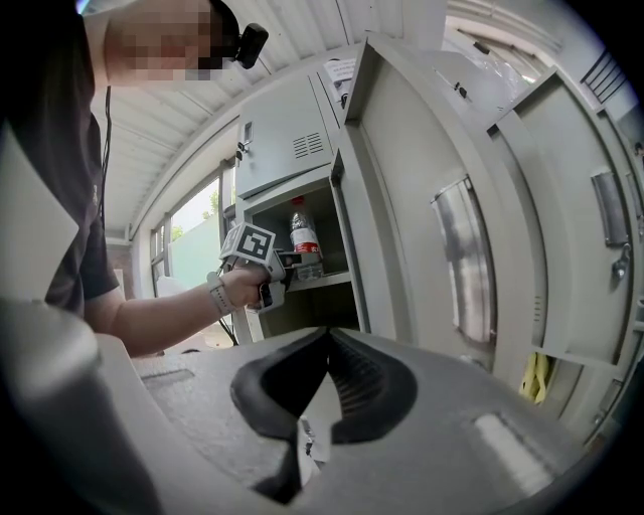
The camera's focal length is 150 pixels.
Q: Report the depth value at the open door @ 403,202. I need it in centimeters.
A: about 12 centimeters
Q: Can you estimate how far the spot at pixel 204,214 is from the spot at pixel 280,272? I need it in centimeters.
A: about 192 centimeters
Q: What distance is the spot at pixel 280,272 from the camera at? I need it in centimeters.
A: about 27 centimeters
Q: i need the depth for the spot at pixel 204,214
I need it in centimeters.
A: about 153 centimeters
